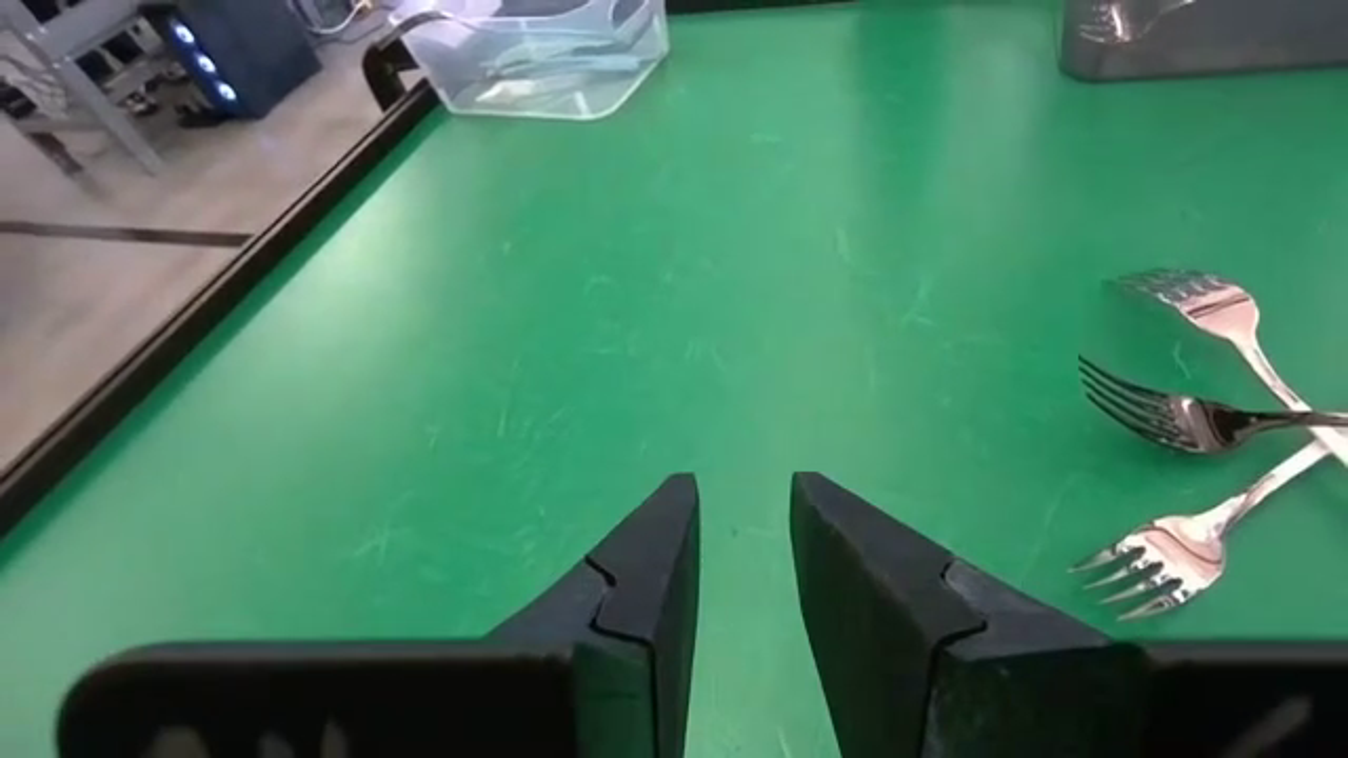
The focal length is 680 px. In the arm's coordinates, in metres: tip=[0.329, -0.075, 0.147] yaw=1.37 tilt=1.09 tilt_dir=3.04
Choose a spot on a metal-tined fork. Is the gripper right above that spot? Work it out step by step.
Metal-tined fork: pixel (1195, 424)
Going straight down, the gripper lands at: (800, 752)
Gap right in the picture ≈ 0.156 m
Gap up in the picture ≈ 0.095 m
Picture right, in the arm's axes = (cos(yaw), sin(yaw)) = (cos(1.37), sin(1.37)) = (0.199, 0.980)
Picture up, in the arm's axes = (-sin(yaw), cos(yaw)) = (-0.980, 0.199)
Move = gap right × picture right + gap up × picture up = 0.156 × (0.199, 0.980) + 0.095 × (-0.980, 0.199) = (-0.062, 0.172) m
New position = tip + move = (0.329, -0.075) + (-0.062, 0.172) = (0.267, 0.097) m
Length of the move = √((-0.062)² + 0.172²) = 0.183 m
Lined up (within 0.02 m)? 0.183 ≥ 0.02, so no
